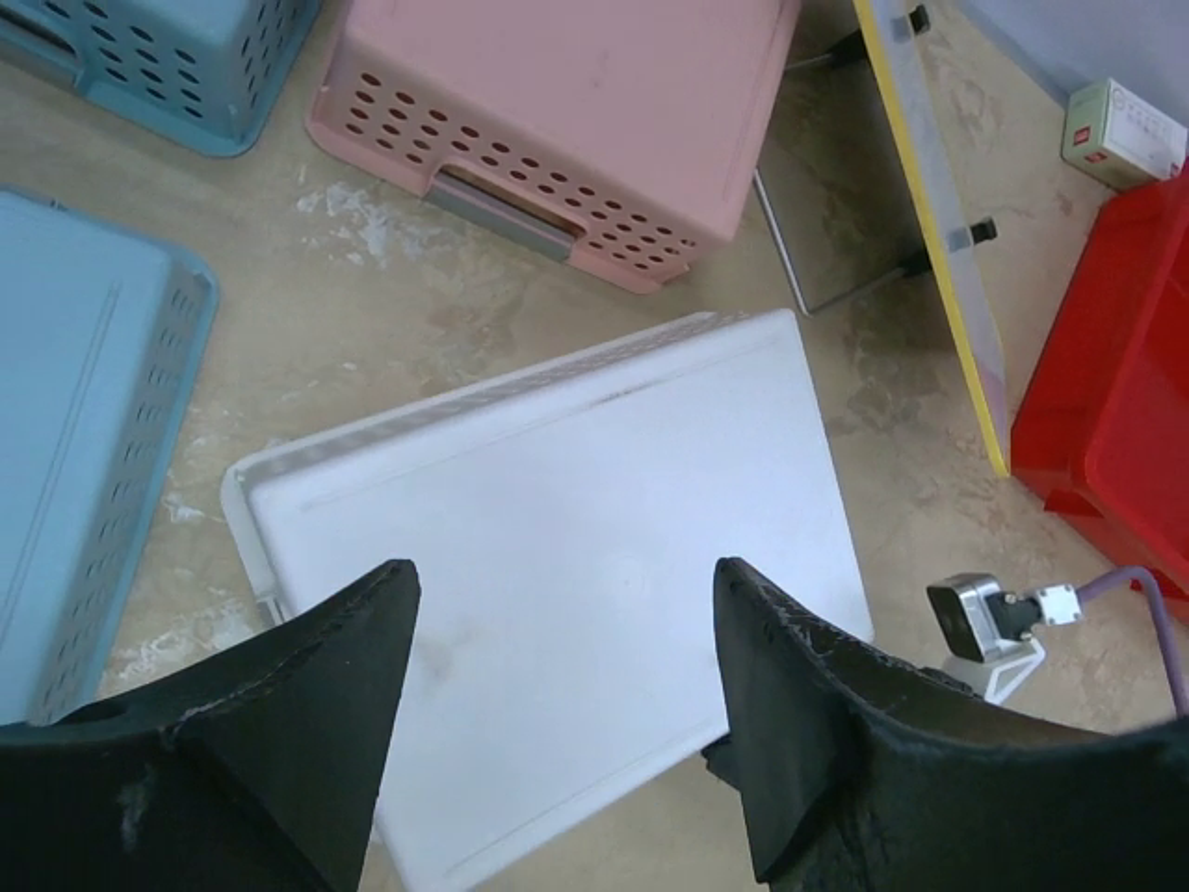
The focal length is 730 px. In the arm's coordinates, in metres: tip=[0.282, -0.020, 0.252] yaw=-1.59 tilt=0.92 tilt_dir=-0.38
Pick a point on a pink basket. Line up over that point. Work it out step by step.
Pink basket: at (597, 129)
Where the gripper would land: (414, 517)
Gap right in the image ≈ 0.075 m
Gap up in the image ≈ 0.167 m
Image right, in the arm's axes = (cos(yaw), sin(yaw)) = (cos(-1.59), sin(-1.59)) = (-0.019, -1.000)
Image up, in the arm's axes = (-sin(yaw), cos(yaw)) = (1.000, -0.019)
Move = gap right * image right + gap up * image up = 0.075 * (-0.019, -1.000) + 0.167 * (1.000, -0.019) = (0.166, -0.078) m
Goal = tip + move = (0.282, -0.020) + (0.166, -0.078) = (0.448, -0.098) m
Length of the move = sqrt(0.166^2 + (-0.078)^2) = 0.183 m
Already lined up (within 0.02 m)? 0.183 >= 0.02, so no
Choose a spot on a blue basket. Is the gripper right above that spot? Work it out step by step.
Blue basket: at (104, 305)
Where the gripper would land: (414, 517)
Gap right in the image ≈ -0.104 m
Gap up in the image ≈ 0.074 m
Image right, in the arm's axes = (cos(yaw), sin(yaw)) = (cos(-1.59), sin(-1.59)) = (-0.019, -1.000)
Image up, in the arm's axes = (-sin(yaw), cos(yaw)) = (1.000, -0.019)
Move = gap right * image right + gap up * image up = -0.104 * (-0.019, -1.000) + 0.074 * (1.000, -0.019) = (0.076, 0.103) m
Goal = tip + move = (0.282, -0.020) + (0.076, 0.103) = (0.358, 0.083) m
Length of the move = sqrt(0.076^2 + 0.103^2) = 0.128 m
Lined up (within 0.02 m)? 0.128 >= 0.02, so no
